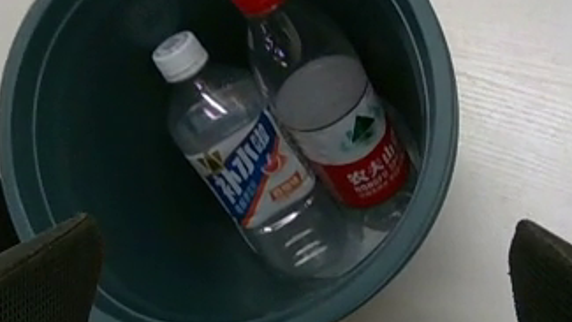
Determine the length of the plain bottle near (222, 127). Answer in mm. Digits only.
188
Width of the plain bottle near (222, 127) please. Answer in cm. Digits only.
5.7
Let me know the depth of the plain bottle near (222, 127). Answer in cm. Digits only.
42.9
